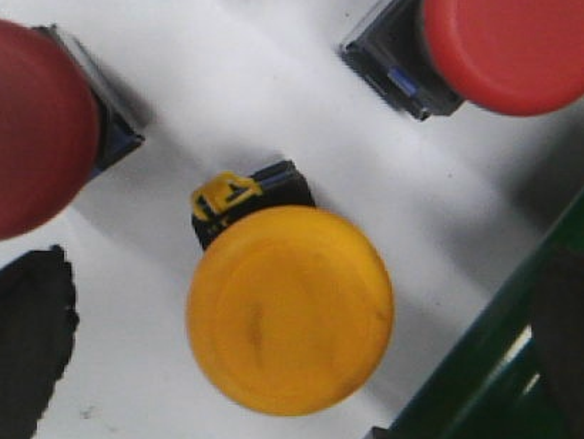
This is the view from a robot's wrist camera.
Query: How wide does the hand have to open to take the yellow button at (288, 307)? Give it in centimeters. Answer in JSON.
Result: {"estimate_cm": 3.7}
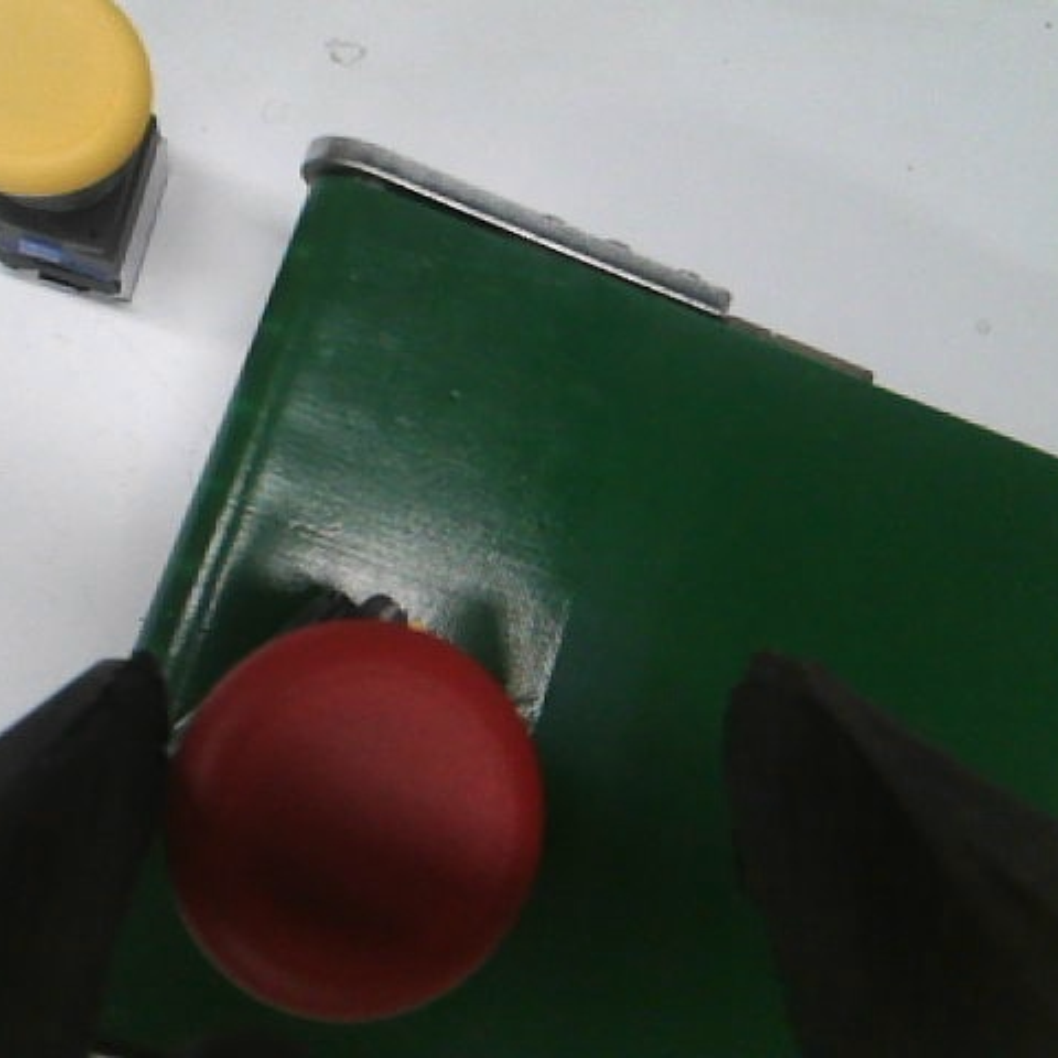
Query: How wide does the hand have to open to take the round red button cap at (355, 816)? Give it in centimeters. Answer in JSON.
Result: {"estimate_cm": 4.2}
